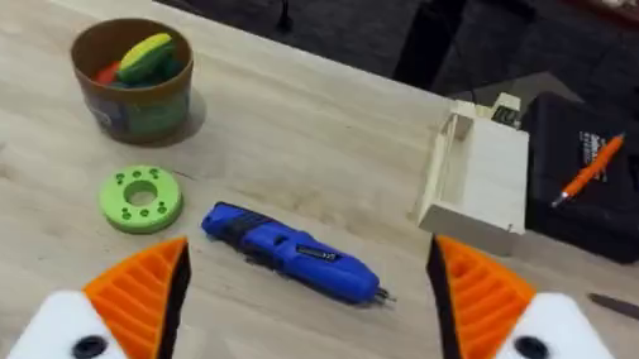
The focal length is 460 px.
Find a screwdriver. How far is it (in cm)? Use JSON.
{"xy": [292, 253], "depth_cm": 49.1}
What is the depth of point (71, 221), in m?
0.520
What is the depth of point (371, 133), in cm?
66.9
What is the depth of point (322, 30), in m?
2.439
